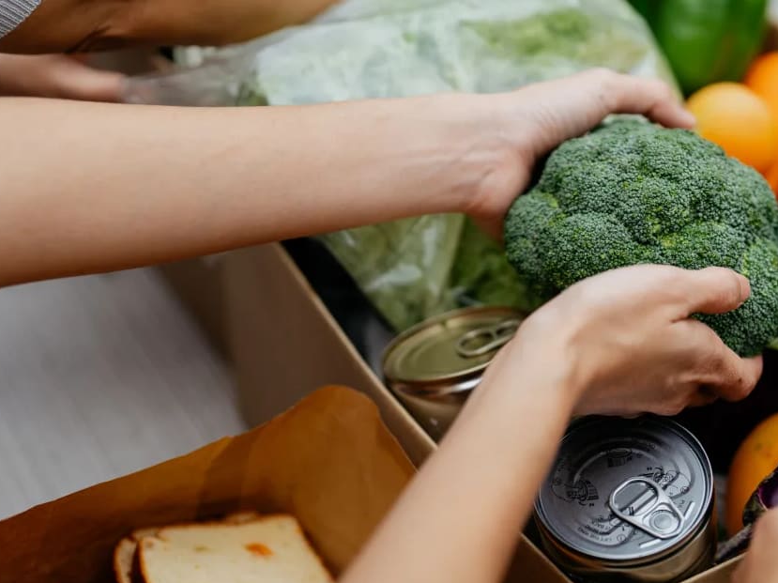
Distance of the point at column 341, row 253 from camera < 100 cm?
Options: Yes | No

Yes

